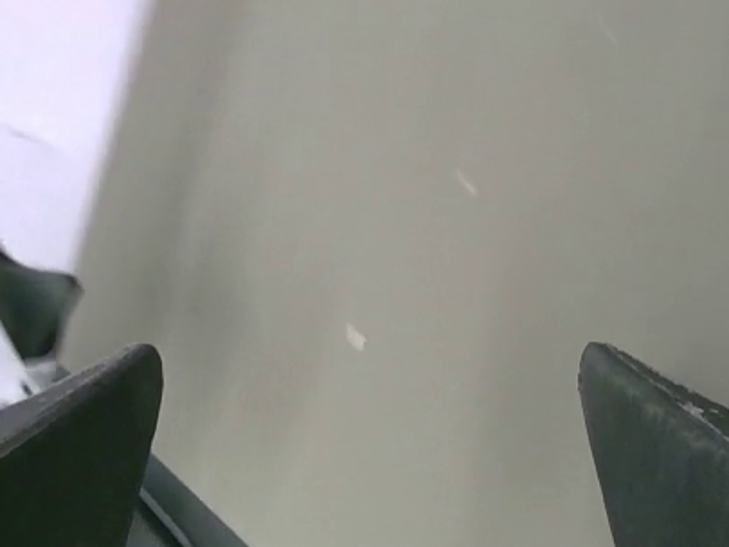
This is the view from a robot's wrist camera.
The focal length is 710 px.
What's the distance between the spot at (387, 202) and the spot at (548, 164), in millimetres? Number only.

96

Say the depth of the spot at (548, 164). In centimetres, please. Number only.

26.1

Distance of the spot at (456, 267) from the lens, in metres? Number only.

0.288

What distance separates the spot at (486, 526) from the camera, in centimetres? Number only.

24.4

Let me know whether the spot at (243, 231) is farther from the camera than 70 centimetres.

No

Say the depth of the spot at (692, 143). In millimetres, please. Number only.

215

